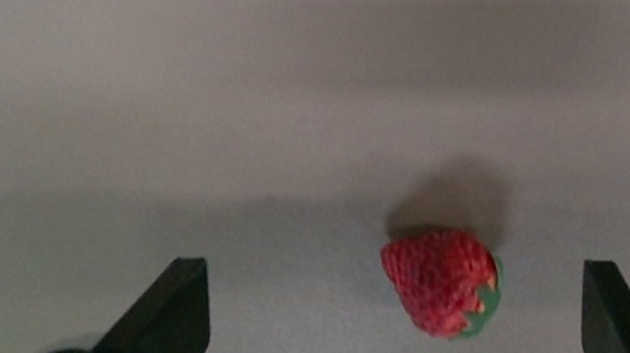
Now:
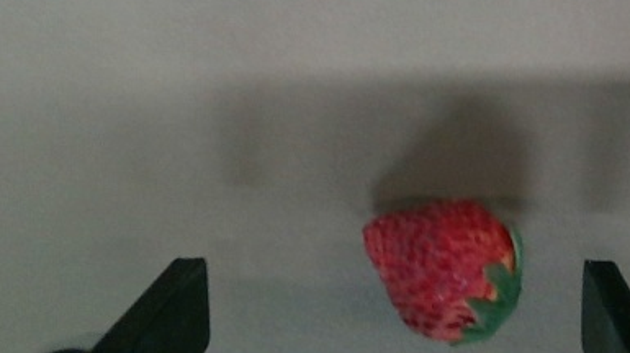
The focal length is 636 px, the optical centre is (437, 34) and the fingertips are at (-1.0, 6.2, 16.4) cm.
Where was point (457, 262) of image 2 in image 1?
[455, 286]
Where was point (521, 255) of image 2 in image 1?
[500, 273]
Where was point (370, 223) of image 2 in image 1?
[386, 247]
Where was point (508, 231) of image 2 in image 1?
[492, 258]
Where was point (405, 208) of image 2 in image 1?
[413, 236]
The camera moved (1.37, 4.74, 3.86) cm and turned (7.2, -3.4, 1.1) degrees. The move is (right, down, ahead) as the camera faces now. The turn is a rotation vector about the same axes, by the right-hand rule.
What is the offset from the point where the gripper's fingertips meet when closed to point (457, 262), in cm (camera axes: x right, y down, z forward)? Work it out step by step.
Match in image 1: (455, 286)
Lens distortion: small
Without the rotation = (455, 286) rotated by (-7.2, 3.4, -1.1) degrees = (501, 384)
Shift in y = 384 - 262 = 122 px
Pixels from centre = 384 - 34 = 350 px
Depth = (focal length * move down - pixels from centre * move ahead) / shift = (636 * 4.74 - 350 * 3.86) / 122 = (3014.64 - 1351) / 122 = 1663.64 / 122 = 13.6 cm
Right of the camera = (x - centre x) * depth / focal length = (457 - 437) * 13.6 / 636 = 0.4 cm
Down from the camera = (y - centre y) * depth / focal length = (262 - 34) * 13.6 / 636 = 4.9 cm
From the fingertips = (right, down, depth) - fingertips = (0.4, 4.9, 13.6) - (-1.0, 6.2, 16.4) = (1.4, -1.3, -2.8) cm
Is that point where the fingertips would close? maybe
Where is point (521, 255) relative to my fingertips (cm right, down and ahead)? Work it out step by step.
Match in image 1: (500, 273)
Lens distortion: small
Without the rotation = (500, 273) rotated by (-7.2, 3.4, -1.1) degrees = (549, 370)
Shift in y = 370 - 255 = 115 px
Pixels from centre = 370 - 34 = 336 px
Depth = (focal length * move down - pixels from centre * move ahead) / shift = (636 * 4.74 - 336 * 3.86) / 115 = (3014.64 - 1296.96) / 115 = 1717.68 / 115 = 14.9 cm
Right of the camera = (x - centre x) * depth / focal length = (521 - 437) * 14.9 / 636 = 2.0 cm
Down from the camera = (y - centre y) * depth / focal length = (255 - 34) * 14.9 / 636 = 5.2 cm
From the fingertips = (right, down, depth) - fingertips = (2.0, 5.2, 14.9) - (-1.0, 6.2, 16.4) = (3.0, -1.0, -1.5) cm
Is that point where the fingertips would close? maybe
